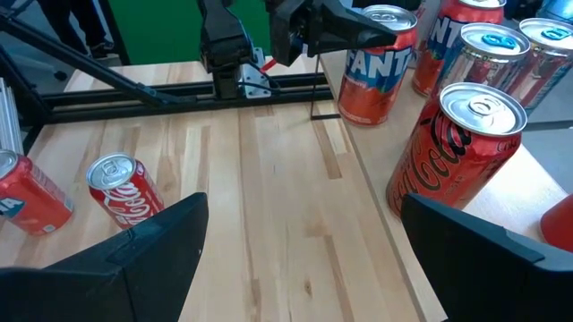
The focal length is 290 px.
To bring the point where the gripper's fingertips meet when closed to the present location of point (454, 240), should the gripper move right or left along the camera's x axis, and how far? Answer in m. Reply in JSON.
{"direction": "right", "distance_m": 0.036}

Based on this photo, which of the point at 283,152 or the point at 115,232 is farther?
the point at 283,152

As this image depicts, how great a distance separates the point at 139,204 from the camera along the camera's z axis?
0.35 meters

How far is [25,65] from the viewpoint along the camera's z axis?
6.888 ft

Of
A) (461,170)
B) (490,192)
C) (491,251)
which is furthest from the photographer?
(490,192)

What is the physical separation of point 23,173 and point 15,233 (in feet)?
0.42

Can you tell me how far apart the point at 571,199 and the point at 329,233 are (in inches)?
10.29

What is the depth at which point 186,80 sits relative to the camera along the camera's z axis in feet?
2.15

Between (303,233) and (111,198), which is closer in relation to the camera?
(111,198)

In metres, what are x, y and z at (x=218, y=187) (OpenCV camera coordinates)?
(-0.108, 0.047, 0.471)

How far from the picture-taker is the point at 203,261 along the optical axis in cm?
39.2

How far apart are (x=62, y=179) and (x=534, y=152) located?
212.6 centimetres

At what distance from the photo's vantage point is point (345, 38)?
270 mm

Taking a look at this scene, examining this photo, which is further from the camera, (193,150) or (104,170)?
(193,150)

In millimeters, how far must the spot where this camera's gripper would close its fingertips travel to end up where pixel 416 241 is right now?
37

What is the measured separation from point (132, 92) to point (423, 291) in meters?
0.55

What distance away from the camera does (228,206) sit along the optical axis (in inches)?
17.66

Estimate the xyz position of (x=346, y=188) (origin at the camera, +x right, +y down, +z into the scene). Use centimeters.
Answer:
(9.9, 4.9, 47.1)

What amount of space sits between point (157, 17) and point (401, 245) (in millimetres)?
1503

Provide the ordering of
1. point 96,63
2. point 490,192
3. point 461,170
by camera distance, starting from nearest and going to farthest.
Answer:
point 461,170 < point 490,192 < point 96,63

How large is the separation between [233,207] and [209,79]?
1.134ft

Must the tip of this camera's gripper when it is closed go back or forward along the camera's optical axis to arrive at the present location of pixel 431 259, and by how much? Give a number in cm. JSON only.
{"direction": "back", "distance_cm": 2.0}

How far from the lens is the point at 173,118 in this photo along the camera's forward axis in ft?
1.89

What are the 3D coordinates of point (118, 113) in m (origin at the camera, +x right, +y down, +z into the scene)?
(-0.327, -0.088, 0.569)

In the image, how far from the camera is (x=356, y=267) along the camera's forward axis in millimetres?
388

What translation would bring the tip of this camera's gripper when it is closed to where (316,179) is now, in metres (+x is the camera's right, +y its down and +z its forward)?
(0.042, 0.017, 0.374)

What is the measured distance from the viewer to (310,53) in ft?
0.92
